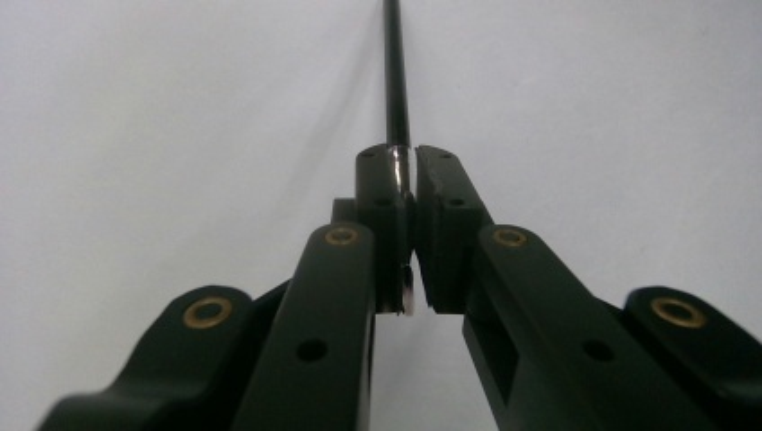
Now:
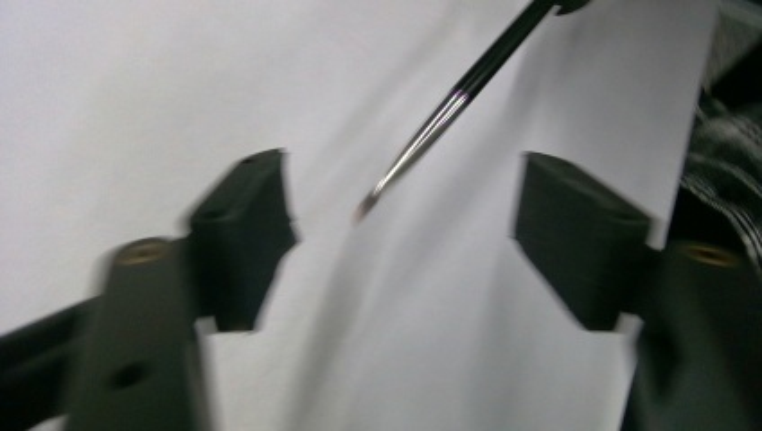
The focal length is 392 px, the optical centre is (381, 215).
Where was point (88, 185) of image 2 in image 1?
hidden
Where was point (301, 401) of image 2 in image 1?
out of view
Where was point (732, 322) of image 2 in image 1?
on the gripper
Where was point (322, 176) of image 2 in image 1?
[608, 240]
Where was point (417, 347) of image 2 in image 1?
out of view
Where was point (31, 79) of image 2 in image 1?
[335, 81]
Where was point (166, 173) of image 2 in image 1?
hidden
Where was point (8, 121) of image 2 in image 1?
[312, 121]
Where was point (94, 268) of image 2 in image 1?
hidden
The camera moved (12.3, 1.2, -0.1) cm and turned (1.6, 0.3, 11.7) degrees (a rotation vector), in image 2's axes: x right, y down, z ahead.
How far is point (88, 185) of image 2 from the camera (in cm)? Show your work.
In image 1: hidden, so can't triangulate
Depth ≈ 16.1 cm
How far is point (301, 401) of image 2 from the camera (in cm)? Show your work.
In image 1: out of view, so can't triangulate
Depth ≈ 14.7 cm
